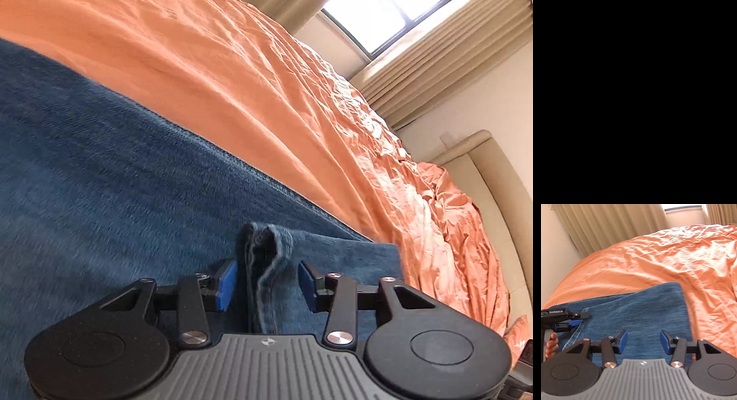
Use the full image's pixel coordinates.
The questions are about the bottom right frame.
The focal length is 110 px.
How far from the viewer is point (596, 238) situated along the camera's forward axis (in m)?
1.373

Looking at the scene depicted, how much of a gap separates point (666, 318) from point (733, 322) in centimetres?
14.3

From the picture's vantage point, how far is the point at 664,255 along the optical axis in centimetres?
42.8

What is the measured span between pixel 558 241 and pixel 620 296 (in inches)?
64.16

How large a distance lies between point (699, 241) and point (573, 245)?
1.797 metres

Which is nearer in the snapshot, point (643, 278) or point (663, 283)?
point (663, 283)

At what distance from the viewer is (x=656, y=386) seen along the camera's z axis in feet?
0.128

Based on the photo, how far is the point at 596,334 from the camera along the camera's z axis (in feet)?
0.864

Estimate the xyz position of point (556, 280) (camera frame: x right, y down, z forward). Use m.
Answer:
(-1.067, -0.283, 1.147)

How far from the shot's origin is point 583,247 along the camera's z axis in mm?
1484

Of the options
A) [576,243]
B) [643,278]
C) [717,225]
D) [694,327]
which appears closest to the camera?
[694,327]

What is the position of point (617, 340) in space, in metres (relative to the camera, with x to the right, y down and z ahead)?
(-0.019, 0.034, 0.095)

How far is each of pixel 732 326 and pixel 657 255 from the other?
0.396 metres

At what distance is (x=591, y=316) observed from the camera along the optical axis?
0.319 meters

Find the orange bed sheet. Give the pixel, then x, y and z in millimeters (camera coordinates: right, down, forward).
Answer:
(698,264), at (183, -120, 304)

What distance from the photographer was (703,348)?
2.64 inches

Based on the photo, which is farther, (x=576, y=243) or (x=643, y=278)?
(x=576, y=243)

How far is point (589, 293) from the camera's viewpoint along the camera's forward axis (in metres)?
0.419
